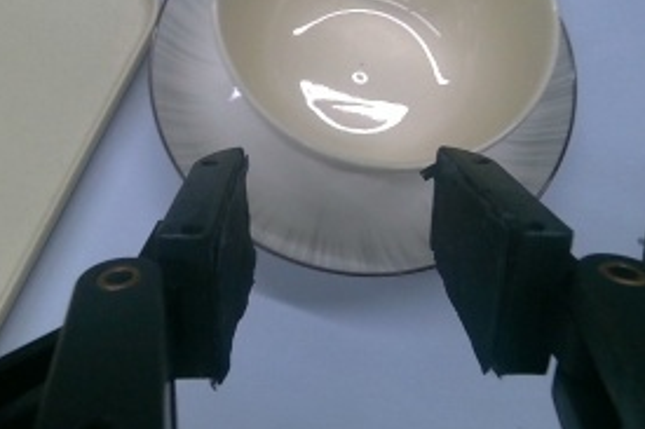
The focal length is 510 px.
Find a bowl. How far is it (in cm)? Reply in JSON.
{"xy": [385, 17], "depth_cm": 23.6}
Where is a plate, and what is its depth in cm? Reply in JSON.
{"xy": [336, 214], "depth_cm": 20.9}
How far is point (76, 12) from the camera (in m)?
0.249
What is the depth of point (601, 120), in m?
0.243
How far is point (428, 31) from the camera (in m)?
0.231
